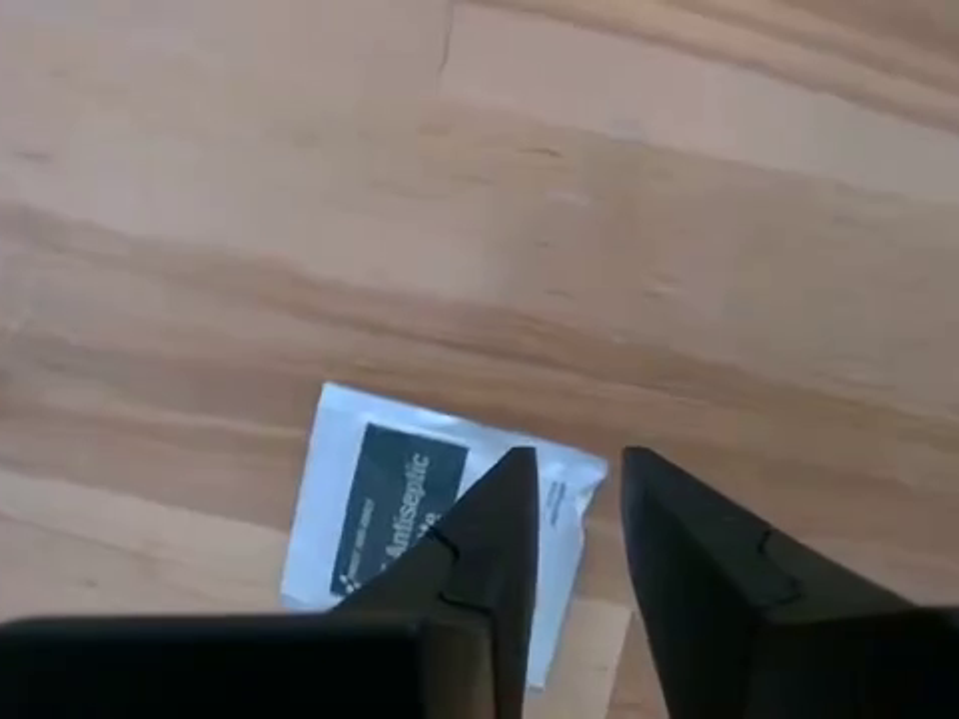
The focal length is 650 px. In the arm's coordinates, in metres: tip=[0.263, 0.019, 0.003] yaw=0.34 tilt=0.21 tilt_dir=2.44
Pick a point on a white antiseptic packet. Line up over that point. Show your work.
White antiseptic packet: pixel (400, 456)
Where the gripper would land: (588, 441)
Error right in the picture ~ -0.037 m
Error up in the picture ~ -0.003 m
Picture right, in the arm's axes = (cos(yaw), sin(yaw)) = (cos(0.34), sin(0.34)) = (0.943, 0.333)
Picture up, in the arm's axes = (-sin(yaw), cos(yaw)) = (-0.333, 0.943)
Move = error right * picture right + error up * picture up = -0.037 * (0.943, 0.333) + (-0.003) * (-0.333, 0.943) = (-0.034, -0.015) m
New position = tip + move = (0.263, 0.019) + (-0.034, -0.015) = (0.229, 0.004) m
Length of the move = sqrt((-0.034)**2 + (-0.015)**2) = 0.037 m
Lined up before the move (within 0.02 m)? 0.037 >= 0.02, so no
